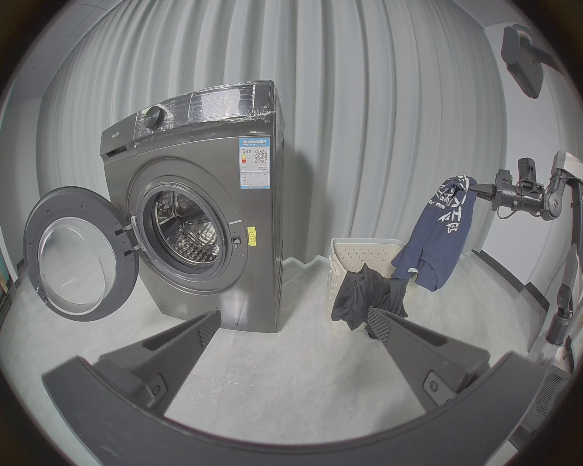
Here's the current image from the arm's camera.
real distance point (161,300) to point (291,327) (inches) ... 23.7
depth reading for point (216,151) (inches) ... 11.9
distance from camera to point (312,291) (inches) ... 33.4
